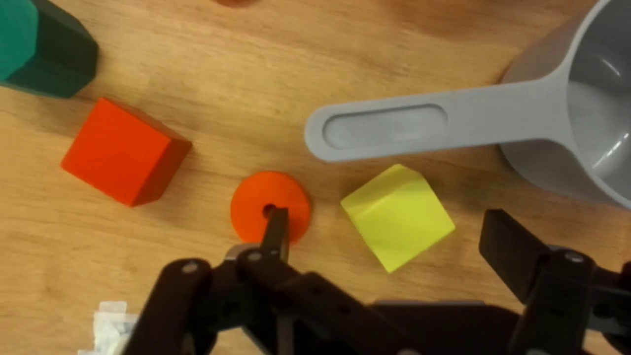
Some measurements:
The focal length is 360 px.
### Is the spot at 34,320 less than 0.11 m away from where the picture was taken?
no

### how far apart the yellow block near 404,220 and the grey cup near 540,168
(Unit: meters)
0.059 m

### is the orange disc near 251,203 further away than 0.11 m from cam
yes

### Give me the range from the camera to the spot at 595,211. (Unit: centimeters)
18.2 cm

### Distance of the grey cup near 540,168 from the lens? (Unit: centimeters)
14.8 cm

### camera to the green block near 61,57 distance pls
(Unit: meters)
0.143 m

